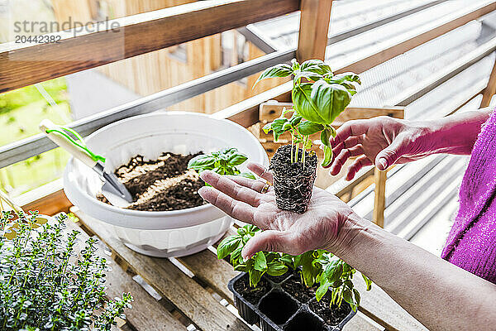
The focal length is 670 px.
Looking at this picture, how long is the potted herb at pixel (303,124)?
A. 18 centimetres
B. 37 centimetres
A.
How broad is the plant root ball?
A. 27 centimetres
B. 9 centimetres
C. 16 centimetres
D. 5 centimetres
D.
What is the longest measurement of the plant root ball?
A. 5 centimetres
B. 8 centimetres
B.
